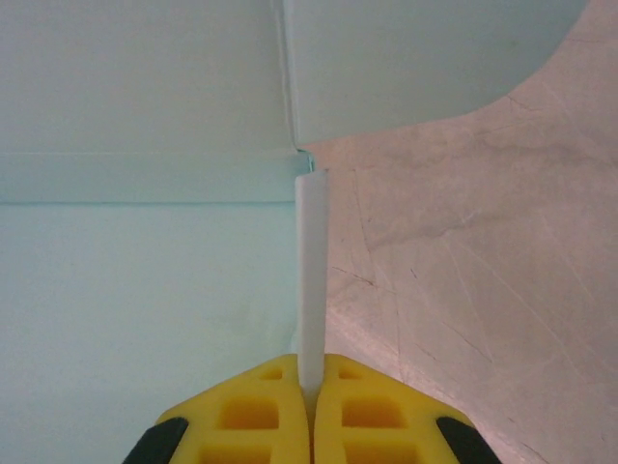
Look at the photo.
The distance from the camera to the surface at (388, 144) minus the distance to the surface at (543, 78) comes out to 4.2 cm.
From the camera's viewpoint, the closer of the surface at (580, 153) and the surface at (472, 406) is the surface at (580, 153).
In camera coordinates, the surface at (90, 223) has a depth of 12.7 cm.
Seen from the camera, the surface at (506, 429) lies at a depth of 15.1 cm.
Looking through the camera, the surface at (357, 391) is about 7.3 cm away.
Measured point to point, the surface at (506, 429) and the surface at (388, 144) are 13.2 cm apart.
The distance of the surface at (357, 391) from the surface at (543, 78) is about 13.6 cm.
